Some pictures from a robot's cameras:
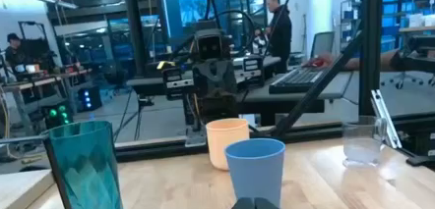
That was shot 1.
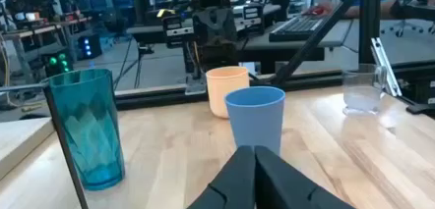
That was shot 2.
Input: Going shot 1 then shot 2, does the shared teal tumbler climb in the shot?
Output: yes
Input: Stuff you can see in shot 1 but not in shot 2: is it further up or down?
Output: up
